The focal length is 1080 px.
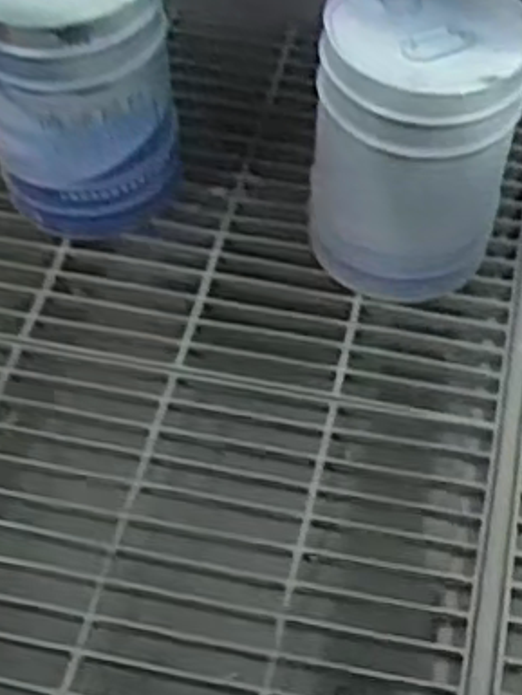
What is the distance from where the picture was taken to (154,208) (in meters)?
1.60

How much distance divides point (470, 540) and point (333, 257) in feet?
1.49

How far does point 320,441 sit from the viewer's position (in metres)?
1.42

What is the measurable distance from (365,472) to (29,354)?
489 millimetres

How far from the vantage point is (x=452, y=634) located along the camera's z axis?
1.25m

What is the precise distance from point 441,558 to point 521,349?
1.151 ft

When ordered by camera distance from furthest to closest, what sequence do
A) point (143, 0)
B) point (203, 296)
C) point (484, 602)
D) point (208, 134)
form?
point (208, 134) → point (203, 296) → point (143, 0) → point (484, 602)

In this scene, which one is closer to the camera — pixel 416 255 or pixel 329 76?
pixel 329 76

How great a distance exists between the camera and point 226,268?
1591 millimetres

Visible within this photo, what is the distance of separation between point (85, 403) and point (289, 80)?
0.68m

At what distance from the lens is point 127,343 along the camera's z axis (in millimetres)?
1505

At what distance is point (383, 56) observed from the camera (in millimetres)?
1316

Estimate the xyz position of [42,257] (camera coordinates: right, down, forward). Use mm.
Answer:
(-316, -131, 1593)

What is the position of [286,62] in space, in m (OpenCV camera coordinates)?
(0.043, -0.473, 1.805)

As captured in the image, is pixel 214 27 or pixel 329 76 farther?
pixel 214 27

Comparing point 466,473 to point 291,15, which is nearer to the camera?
point 466,473

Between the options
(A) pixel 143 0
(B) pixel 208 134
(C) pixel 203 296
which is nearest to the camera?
(A) pixel 143 0

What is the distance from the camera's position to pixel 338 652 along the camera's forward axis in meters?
1.26

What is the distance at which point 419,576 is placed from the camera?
4.270 feet

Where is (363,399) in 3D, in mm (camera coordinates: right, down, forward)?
(139, 71, 1457)

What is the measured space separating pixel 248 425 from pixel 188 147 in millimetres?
544

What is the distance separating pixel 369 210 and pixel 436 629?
1.758ft

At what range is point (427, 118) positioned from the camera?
129.9 cm
